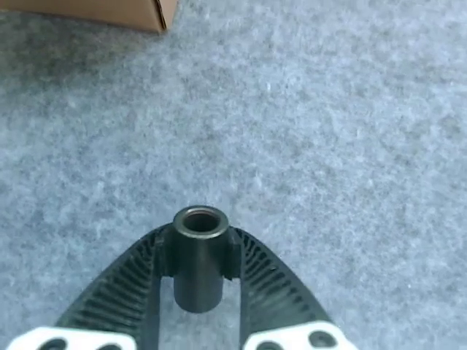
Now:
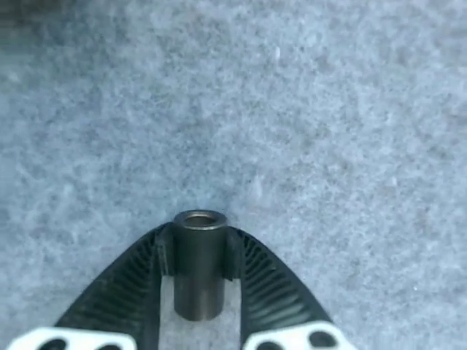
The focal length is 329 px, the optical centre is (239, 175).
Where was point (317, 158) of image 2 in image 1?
[305, 165]
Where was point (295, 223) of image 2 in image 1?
[291, 222]
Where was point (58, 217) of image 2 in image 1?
[82, 218]
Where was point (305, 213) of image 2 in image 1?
[300, 212]
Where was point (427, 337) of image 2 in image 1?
[432, 341]
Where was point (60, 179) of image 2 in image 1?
[89, 183]
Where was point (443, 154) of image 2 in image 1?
[407, 162]
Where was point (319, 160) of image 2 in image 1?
[307, 167]
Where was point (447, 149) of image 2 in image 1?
[410, 157]
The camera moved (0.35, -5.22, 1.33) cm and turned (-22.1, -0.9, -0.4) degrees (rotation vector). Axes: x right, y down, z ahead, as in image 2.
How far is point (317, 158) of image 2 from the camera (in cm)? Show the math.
Same point in image 1: (305, 165)
Lens distortion: small
Without the rotation = (305, 165) rotated by (22.1, 0.9, 0.4) degrees = (317, 30)
Disparity in y = 30 − 158 = -128 px
Pixels from centre = 30 − 175 = -145 px
Depth = (focal length × move down − pixels from centre × move ahead) ÷ disparity = (329 × (-5.22) − (-145) × 1.33) ÷ (-128) = (-1717.38 − (-192.85)) ÷ (-128) = -1524.53 ÷ (-128) = 11.9 cm
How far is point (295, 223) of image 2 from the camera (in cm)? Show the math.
Same point in image 1: (291, 222)
Lens distortion: small
Without the rotation = (291, 222) rotated by (22.1, 0.9, 0.4) degrees = (298, 94)
Disparity in y = 94 − 223 = -129 px
Pixels from centre = 94 − 175 = -81 px
Depth = (focal length × move down − pixels from centre × move ahead) ÷ disparity = (329 × (-5.22) − (-81) × 1.33) ÷ (-129) = (-1717.38 − (-107.73)) ÷ (-129) = -1609.65 ÷ (-129) = 12.5 cm
